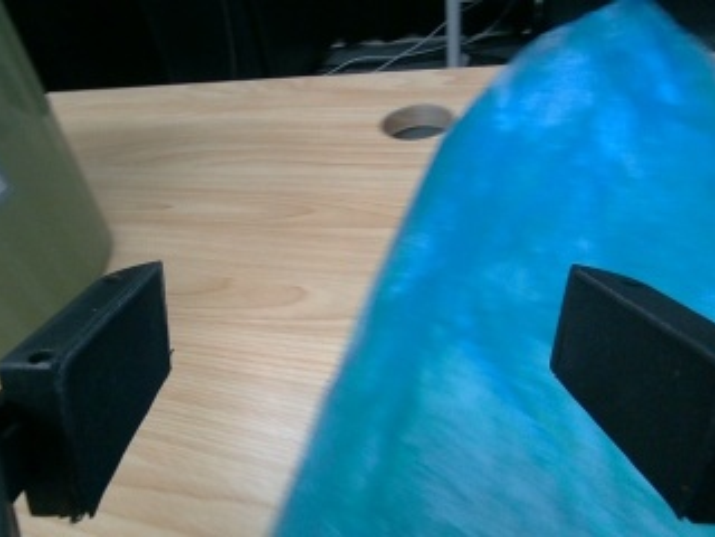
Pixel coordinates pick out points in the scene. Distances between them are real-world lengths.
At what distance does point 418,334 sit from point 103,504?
0.132m

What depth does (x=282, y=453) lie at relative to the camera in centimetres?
17.3

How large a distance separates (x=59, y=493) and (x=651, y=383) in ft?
0.288

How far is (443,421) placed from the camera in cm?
16.5

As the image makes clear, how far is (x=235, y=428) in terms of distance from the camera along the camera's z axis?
0.182m

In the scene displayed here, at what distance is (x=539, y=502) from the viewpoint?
0.147 m

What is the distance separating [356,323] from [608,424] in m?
0.133

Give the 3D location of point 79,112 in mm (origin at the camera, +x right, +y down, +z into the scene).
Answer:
(-273, -153, 451)

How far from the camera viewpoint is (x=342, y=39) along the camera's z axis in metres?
2.129

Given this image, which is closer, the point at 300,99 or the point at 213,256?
the point at 213,256

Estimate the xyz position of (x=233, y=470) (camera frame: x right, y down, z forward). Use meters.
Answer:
(-0.045, 0.072, 0.170)

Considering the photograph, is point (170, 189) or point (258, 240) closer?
point (258, 240)

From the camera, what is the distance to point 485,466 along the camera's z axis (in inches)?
6.08

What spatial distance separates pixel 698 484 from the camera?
0.071 m

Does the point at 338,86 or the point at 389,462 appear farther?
the point at 338,86

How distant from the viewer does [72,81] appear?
4.422ft

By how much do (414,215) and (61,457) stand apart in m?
0.207

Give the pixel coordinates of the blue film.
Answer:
(490,327)
